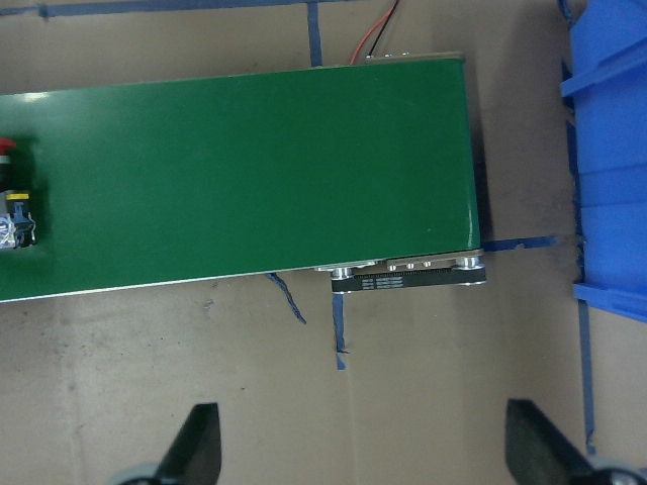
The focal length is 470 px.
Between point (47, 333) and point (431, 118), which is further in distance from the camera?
point (47, 333)

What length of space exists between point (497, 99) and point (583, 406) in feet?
1.023

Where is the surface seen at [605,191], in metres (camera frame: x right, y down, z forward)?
(0.245, -0.045, 0.411)

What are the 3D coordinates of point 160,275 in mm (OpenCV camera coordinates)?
(-125, 25, 355)

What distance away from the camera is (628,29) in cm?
35.8

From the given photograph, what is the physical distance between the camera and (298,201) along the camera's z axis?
1.189 feet

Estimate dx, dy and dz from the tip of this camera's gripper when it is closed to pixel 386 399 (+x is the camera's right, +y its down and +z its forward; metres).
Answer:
(0.046, 0.092, 0.286)

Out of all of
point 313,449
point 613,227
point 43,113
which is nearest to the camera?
point 43,113

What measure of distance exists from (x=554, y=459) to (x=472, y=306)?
1.135 ft

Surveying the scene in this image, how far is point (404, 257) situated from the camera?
0.370 metres

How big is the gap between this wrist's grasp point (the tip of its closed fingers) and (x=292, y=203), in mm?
223

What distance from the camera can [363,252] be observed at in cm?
36.6

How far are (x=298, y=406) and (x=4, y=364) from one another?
266mm

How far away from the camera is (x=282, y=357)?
43.7 cm

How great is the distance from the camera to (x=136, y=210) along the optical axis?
353 millimetres

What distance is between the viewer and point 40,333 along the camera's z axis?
1.372ft

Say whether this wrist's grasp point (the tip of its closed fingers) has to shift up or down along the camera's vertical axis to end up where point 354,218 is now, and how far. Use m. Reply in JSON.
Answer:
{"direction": "up", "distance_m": 0.076}

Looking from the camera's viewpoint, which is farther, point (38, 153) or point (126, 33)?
point (126, 33)

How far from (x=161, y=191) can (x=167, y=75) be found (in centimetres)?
12.8

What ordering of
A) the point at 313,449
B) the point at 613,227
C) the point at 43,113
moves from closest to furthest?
the point at 43,113, the point at 613,227, the point at 313,449

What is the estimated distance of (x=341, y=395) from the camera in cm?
44.3

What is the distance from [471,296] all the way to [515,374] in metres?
0.088

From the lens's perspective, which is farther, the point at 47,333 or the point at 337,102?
the point at 47,333

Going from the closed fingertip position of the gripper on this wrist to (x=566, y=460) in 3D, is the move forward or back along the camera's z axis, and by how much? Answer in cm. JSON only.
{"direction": "back", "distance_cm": 5.0}

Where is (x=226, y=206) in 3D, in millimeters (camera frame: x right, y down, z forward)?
(-75, -27, 358)

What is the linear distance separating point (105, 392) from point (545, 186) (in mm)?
452

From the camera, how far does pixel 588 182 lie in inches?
17.05
